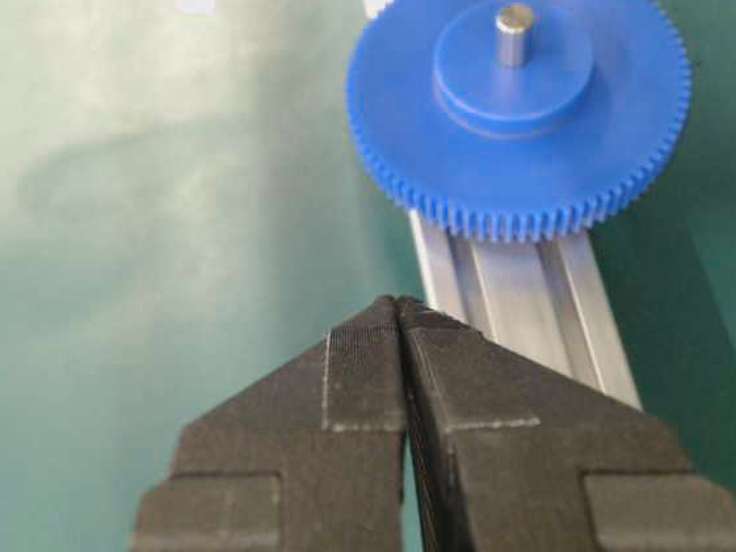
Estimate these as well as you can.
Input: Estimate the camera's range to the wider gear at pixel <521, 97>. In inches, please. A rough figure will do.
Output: Approximately 12 in.
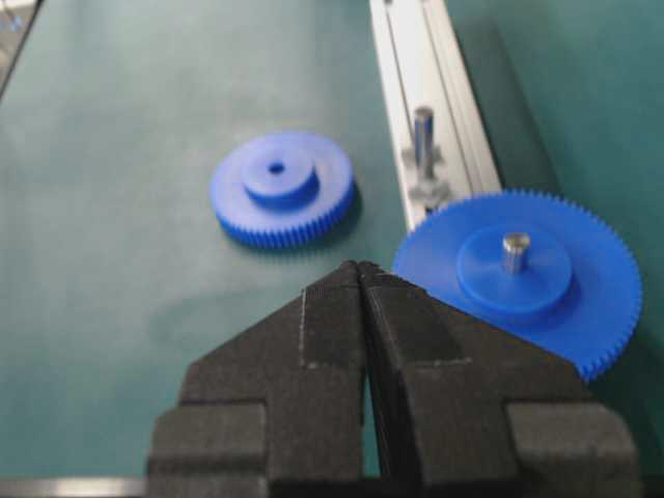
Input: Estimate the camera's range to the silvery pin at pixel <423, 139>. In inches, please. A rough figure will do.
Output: Approximately 17 in.
